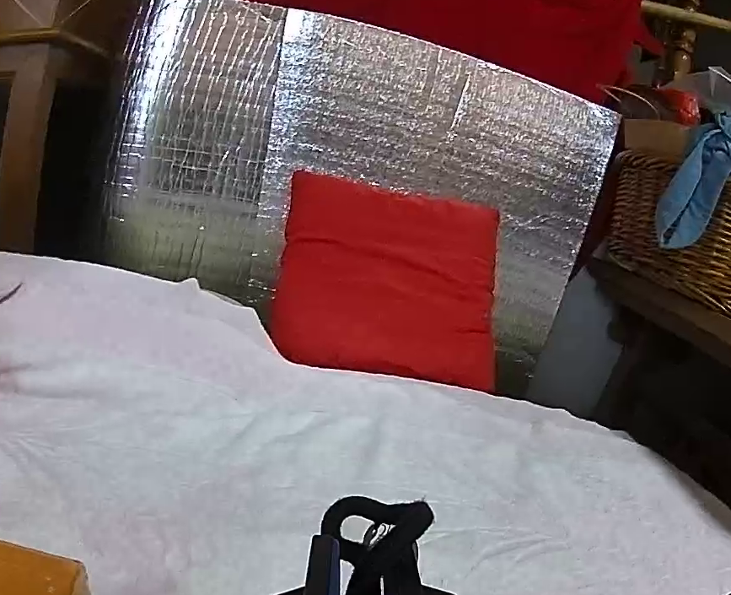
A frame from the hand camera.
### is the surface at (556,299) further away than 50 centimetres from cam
Yes.

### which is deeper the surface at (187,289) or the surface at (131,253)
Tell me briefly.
It would be the surface at (131,253).

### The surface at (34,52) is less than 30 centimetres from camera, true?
No.

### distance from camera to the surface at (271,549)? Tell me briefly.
33.0 centimetres from the camera.

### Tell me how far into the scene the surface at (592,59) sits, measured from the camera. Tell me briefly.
Maybe 93.6 centimetres.

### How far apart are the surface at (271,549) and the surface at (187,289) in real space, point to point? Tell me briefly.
41.9 centimetres

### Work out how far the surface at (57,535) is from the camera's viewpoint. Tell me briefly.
The depth is 28.3 centimetres.

